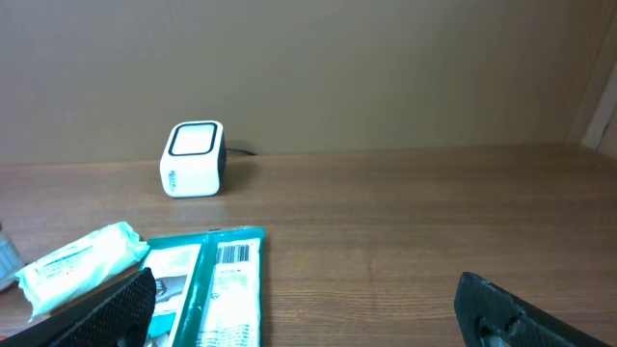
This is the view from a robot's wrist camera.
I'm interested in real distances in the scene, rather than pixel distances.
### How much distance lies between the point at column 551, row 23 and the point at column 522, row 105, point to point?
141 mm.

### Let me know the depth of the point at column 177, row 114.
595 mm.

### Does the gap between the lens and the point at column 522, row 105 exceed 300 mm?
Yes.

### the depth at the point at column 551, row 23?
523 mm.

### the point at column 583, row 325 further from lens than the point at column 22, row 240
No.

